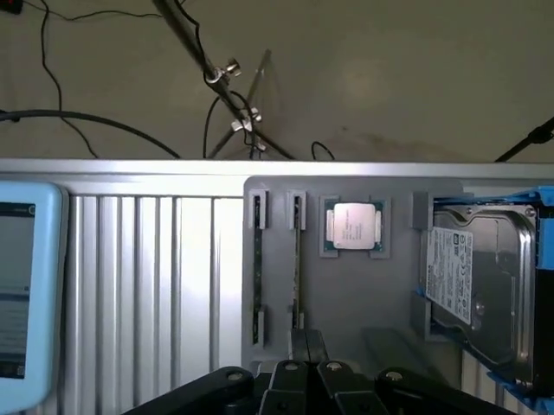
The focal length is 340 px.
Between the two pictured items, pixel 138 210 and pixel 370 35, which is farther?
pixel 370 35

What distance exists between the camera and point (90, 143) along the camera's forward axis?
1212mm

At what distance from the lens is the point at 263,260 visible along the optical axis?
1.079 feet

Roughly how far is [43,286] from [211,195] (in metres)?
0.17

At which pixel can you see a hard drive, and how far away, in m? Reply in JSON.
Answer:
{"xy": [479, 286], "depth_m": 0.213}

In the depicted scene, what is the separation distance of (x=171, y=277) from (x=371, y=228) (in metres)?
0.20

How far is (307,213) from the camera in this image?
32.5cm

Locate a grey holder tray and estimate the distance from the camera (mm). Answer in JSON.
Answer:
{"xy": [347, 293], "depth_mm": 325}

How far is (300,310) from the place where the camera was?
0.33 m

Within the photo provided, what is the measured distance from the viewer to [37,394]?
1.019ft

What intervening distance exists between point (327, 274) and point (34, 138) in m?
1.34

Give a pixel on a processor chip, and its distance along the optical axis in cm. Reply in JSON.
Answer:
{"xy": [354, 226], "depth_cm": 31.1}

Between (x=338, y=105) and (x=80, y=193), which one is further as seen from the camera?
(x=338, y=105)

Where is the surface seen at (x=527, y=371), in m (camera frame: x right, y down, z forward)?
(0.131, 0.083, 0.176)

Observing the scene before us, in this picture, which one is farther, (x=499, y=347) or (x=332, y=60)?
(x=332, y=60)

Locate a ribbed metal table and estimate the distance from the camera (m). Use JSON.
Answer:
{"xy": [155, 286], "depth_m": 0.342}

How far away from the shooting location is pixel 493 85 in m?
1.16

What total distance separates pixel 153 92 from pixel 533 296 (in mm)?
1263

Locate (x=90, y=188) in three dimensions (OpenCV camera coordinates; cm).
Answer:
(-18.8, -2.4, 34.2)

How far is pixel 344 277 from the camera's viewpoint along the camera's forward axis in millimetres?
325

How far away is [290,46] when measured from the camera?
117.7 centimetres
